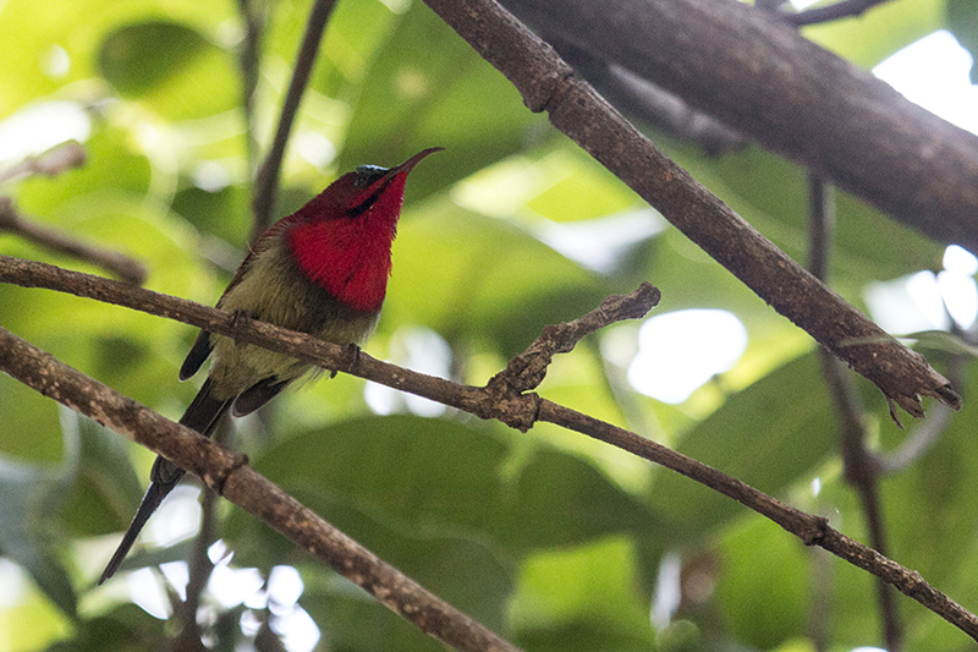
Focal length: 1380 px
From where this photo was taken, how far away is the bird near [300, 297]?
303 mm
I need to know which of the surface at [886, 262] and the surface at [758, 75] is farther from the camera.
The surface at [886, 262]
Not the pixel distance, the real one: how far is the bird near [300, 297] from the surface at [694, 498]?
96 mm
camera to the surface at [636, 253] distance pls
329 mm
the depth at the surface at [694, 498]?
293 mm
